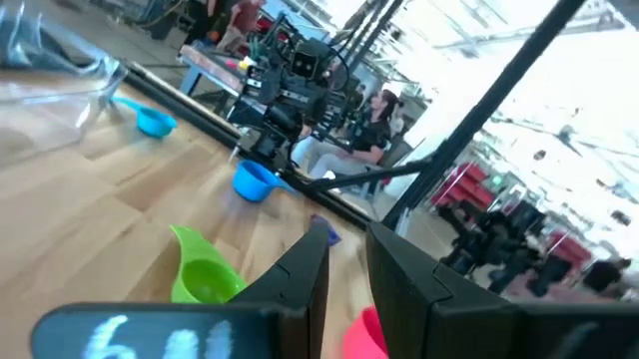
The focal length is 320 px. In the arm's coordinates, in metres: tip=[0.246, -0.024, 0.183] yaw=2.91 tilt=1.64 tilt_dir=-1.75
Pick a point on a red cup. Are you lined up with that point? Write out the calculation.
Red cup: at (364, 343)
Spot straight below the gripper: below the image
Error right in the image ≈ 0.143 m
Error up in the image ≈ 0.180 m
Image right, in the arm's axes = (cos(yaw), sin(yaw)) = (cos(2.91), sin(2.91)) = (-0.973, 0.230)
Image up, in the arm's axes = (-sin(yaw), cos(yaw)) = (-0.230, -0.973)
Move = error right · image right + error up · image up = 0.143 · (-0.973, 0.230) + 0.180 · (-0.230, -0.973) = (-0.181, -0.142) m
Target = tip + move = (0.246, -0.024) + (-0.181, -0.142) = (0.065, -0.166) m
Length of the move = √((-0.181)² + (-0.142)²) = 0.230 m
Lined up (within 0.02 m)? 0.230 ≥ 0.02, so no
